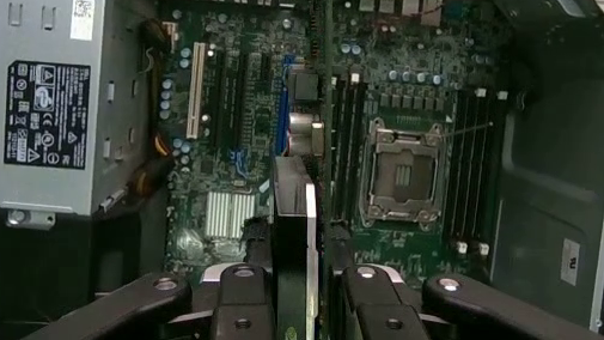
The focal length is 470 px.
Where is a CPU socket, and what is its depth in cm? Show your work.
Location: (403, 169)
Opposite edges: (400, 221), (404, 132)
Size in pixels = √((404 − 400)² + (221 − 132)²) = 89 px
True size ≈ 8.3 cm
Depth = focal length × true size ÷ size in pixels = 470 × 8.3 ÷ 89 = 43.8 cm
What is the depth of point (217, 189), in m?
0.435
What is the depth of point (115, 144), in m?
0.331
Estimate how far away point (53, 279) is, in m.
0.290
